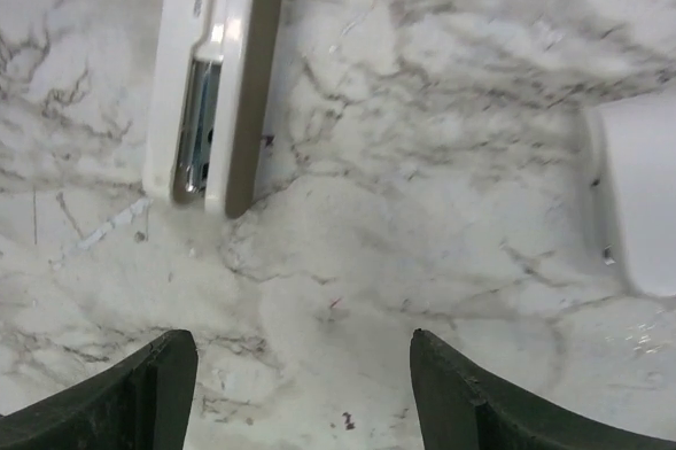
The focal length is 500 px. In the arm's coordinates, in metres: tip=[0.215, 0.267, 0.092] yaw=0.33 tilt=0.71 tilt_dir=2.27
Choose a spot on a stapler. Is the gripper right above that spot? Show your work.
Stapler: at (216, 40)
Going straight down, the gripper lands at: (360, 284)
Gap right in the image ≈ -0.048 m
Gap up in the image ≈ 0.098 m
Image right, in the arm's axes = (cos(yaw), sin(yaw)) = (cos(0.33), sin(0.33)) = (0.946, 0.324)
Image up, in the arm's axes = (-sin(yaw), cos(yaw)) = (-0.324, 0.946)
Move = gap right · image right + gap up · image up = -0.048 · (0.946, 0.324) + 0.098 · (-0.324, 0.946) = (-0.077, 0.077) m
Target = tip + move = (0.215, 0.267) + (-0.077, 0.077) = (0.138, 0.344) m
Distance to move = √((-0.077)² + 0.077²) = 0.109 m
Lined up (within 0.02 m)? 0.109 ≥ 0.02, so no
